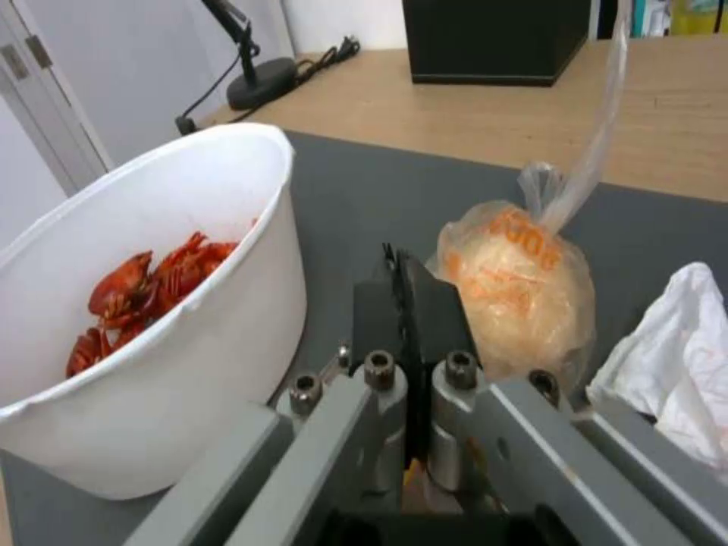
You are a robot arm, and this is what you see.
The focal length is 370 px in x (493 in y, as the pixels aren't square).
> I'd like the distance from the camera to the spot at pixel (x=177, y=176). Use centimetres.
33.7 cm
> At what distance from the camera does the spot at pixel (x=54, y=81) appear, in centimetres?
76.7 cm
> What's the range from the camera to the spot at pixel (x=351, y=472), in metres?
0.073 m
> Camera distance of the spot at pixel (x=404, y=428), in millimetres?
93 mm
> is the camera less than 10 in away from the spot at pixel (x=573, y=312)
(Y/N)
Y
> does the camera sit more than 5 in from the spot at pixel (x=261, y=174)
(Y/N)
Y
